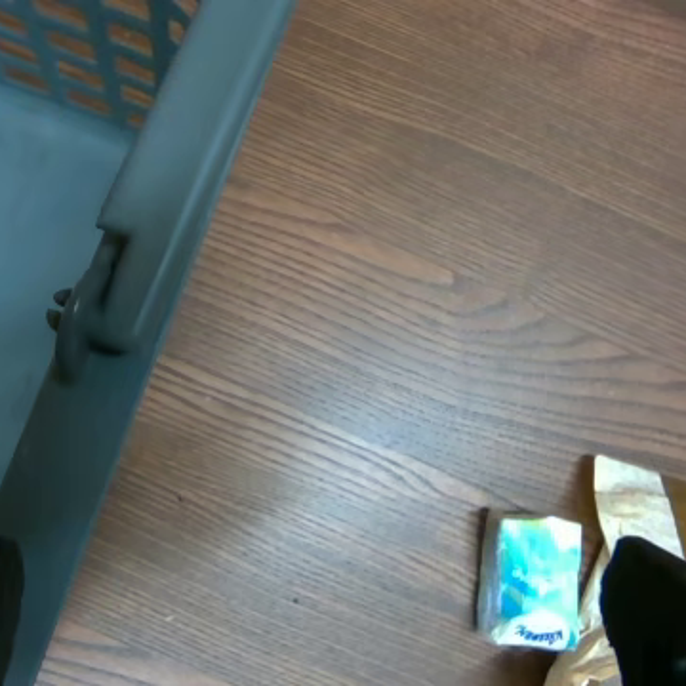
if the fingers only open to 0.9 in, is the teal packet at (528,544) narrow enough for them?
no
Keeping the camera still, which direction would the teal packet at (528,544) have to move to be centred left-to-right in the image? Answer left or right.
left
